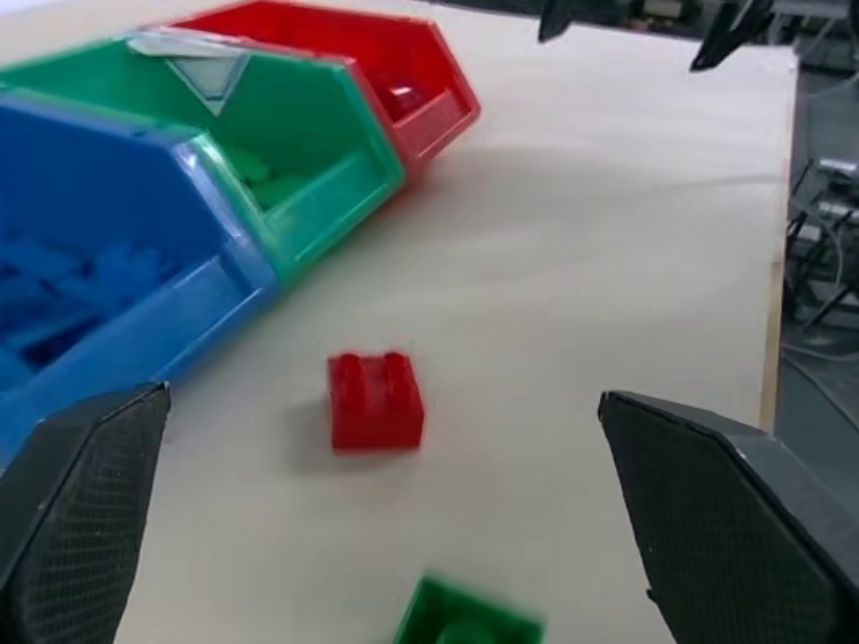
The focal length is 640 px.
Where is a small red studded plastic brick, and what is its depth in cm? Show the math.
Pixel: (376, 394)
Endpoints: (374, 356), (379, 448)
Size in pixels = √((379 - 374)² + (448 - 356)²) = 92 px
True size ≈ 3.4 cm
Distance from the camera = focal length · true size / size in pixels = 640 · 3.4 / 92 = 23.7 cm
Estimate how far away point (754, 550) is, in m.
0.07
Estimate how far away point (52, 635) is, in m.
0.06
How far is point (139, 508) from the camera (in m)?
0.09
